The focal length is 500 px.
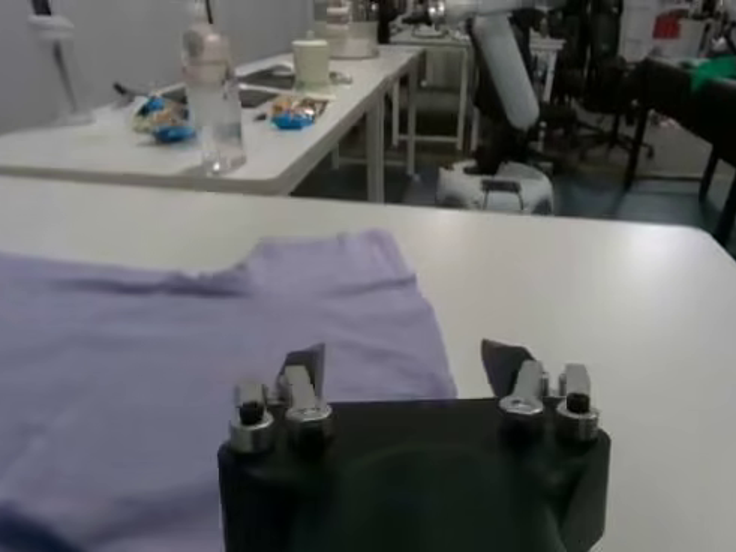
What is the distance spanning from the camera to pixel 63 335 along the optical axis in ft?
1.407

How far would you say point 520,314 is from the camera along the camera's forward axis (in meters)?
0.440

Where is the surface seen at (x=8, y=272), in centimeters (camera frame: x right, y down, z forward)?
(-35.5, -0.3, 52.6)

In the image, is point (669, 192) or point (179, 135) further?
point (669, 192)

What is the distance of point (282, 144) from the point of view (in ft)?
3.072

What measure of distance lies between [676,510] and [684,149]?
4085 mm

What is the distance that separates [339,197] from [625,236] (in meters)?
2.360

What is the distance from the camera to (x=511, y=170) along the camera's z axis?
239.5 cm

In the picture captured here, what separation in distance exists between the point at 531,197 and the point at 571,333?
194.4 centimetres

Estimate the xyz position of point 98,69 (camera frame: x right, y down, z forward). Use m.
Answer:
(-1.115, -0.857, 2.181)

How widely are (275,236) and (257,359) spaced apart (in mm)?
222

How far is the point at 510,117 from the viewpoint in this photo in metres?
2.160

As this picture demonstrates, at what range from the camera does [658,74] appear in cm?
238.1

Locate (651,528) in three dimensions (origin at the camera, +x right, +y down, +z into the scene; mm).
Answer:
(156, 139, 256)

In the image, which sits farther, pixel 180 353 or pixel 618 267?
pixel 618 267

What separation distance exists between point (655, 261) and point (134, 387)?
515 mm

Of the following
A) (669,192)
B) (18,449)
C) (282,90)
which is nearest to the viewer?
(18,449)

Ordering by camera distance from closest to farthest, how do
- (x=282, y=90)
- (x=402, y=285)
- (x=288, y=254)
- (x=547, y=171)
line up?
(x=402, y=285), (x=288, y=254), (x=282, y=90), (x=547, y=171)

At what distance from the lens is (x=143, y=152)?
895mm

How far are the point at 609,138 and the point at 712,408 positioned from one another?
3608 millimetres

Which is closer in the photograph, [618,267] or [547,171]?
[618,267]

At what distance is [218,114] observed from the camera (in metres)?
0.765

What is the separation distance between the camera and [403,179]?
3089 mm
